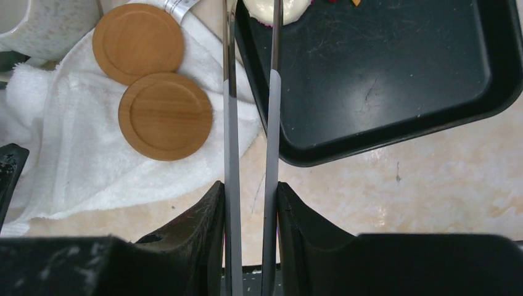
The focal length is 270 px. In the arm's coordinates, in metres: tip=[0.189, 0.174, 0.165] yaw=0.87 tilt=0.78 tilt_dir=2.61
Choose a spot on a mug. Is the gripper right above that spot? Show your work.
Mug: pixel (44, 24)
Spot straight below the gripper: (277, 156)
Error right in the image ≈ -0.205 m
Error up in the image ≈ 0.122 m
Image right, in the arm's axes = (cos(yaw), sin(yaw)) = (cos(0.87), sin(0.87)) = (0.645, 0.764)
Image up, in the arm's axes = (-sin(yaw), cos(yaw)) = (-0.764, 0.645)
Move = error right × image right + error up × image up = -0.205 × (0.645, 0.764) + 0.122 × (-0.764, 0.645) = (-0.225, -0.078) m
New position = tip + move = (0.189, 0.174) + (-0.225, -0.078) = (-0.036, 0.096) m
Distance to move = √((-0.225)² + (-0.078)²) = 0.238 m
Lined up (within 0.02 m)? 0.238 ≥ 0.02, so no
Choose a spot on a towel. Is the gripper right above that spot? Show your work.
Towel: pixel (86, 174)
Spot straight below the gripper: (277, 156)
Error right in the image ≈ -0.175 m
Error up in the image ≈ -0.013 m
Image right, in the arm's axes = (cos(yaw), sin(yaw)) = (cos(0.87), sin(0.87)) = (0.645, 0.764)
Image up, in the arm's axes = (-sin(yaw), cos(yaw)) = (-0.764, 0.645)
Move = error right × image right + error up × image up = -0.175 × (0.645, 0.764) + (-0.013) × (-0.764, 0.645) = (-0.103, -0.142) m
New position = tip + move = (0.189, 0.174) + (-0.103, -0.142) = (0.086, 0.032) m
Distance to move = √((-0.103)² + (-0.142)²) = 0.175 m
Lined up (within 0.02 m)? 0.175 ≥ 0.02, so no
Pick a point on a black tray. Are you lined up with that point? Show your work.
Black tray: pixel (402, 69)
Spot straight below the gripper: (277, 156)
Error right in the image ≈ 0.123 m
Error up in the image ≈ 0.090 m
Image right, in the arm's axes = (cos(yaw), sin(yaw)) = (cos(0.87), sin(0.87)) = (0.645, 0.764)
Image up, in the arm's axes = (-sin(yaw), cos(yaw)) = (-0.764, 0.645)
Move = error right × image right + error up × image up = 0.123 × (0.645, 0.764) + 0.090 × (-0.764, 0.645) = (0.011, 0.152) m
New position = tip + move = (0.189, 0.174) + (0.011, 0.152) = (0.200, 0.326) m
Distance to move = √(0.011² + 0.152²) = 0.152 m
Lined up (within 0.02 m)? 0.152 ≥ 0.02, so no
